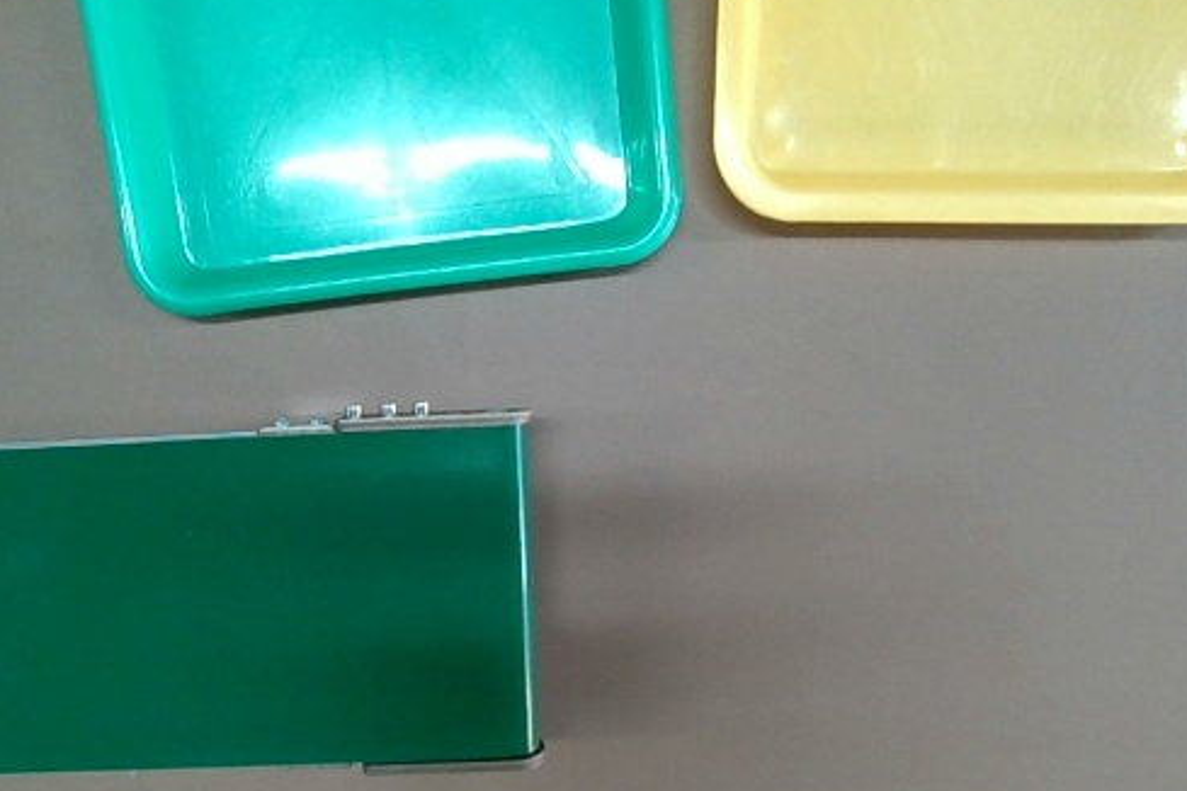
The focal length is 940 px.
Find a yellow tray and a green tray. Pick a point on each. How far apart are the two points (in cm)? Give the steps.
Yellow tray: pixel (921, 71), depth ≈ 42.6 cm
Green tray: pixel (348, 107), depth ≈ 43.3 cm
Difference across the image ≈ 26.3 cm
Depth difference = 43.3 - 42.6 = 0.7 cm
Total distance = √(difference across the image² + depth difference²) = √(26.3² + 0.7²) = 26.3 cm
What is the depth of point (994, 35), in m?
0.423
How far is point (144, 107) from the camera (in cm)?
42.5
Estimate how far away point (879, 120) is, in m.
0.430
